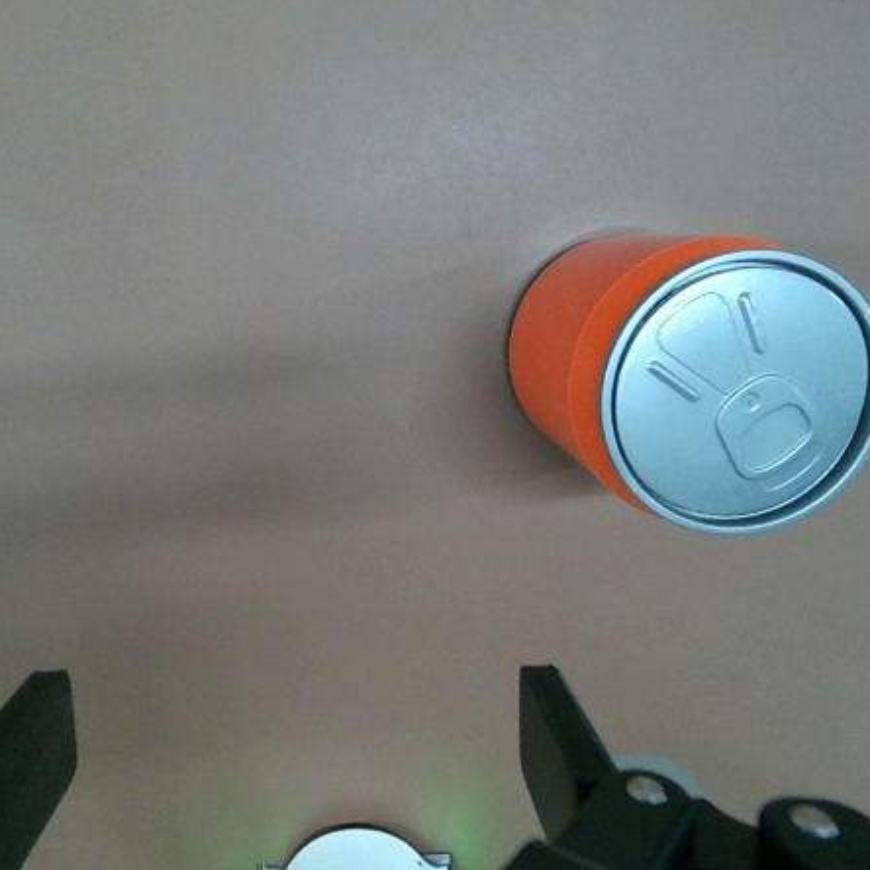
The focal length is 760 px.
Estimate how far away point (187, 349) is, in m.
0.61
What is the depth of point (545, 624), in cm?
66.3
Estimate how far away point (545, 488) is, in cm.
63.6
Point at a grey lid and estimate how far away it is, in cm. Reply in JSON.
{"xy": [745, 379], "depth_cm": 43.3}
